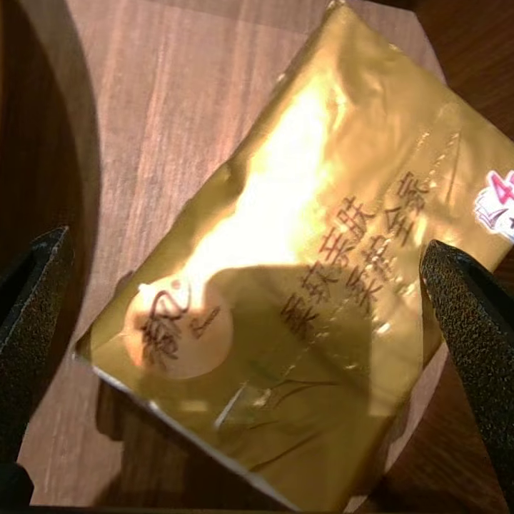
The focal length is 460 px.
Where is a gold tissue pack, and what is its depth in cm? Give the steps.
Position in the image: (264, 334)
Opposite edges: (197, 443), (456, 96)
Size in the image = sqrt((456 - 197)^2 + (443 - 96)^2) = 433 px
True size: about 12.8 cm
Distance = focal length * true size / size in the image = 460 * 12.8 / 433 = 13.6 cm
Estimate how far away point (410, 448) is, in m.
0.199
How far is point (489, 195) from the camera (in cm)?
13.6
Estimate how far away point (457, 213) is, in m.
0.135
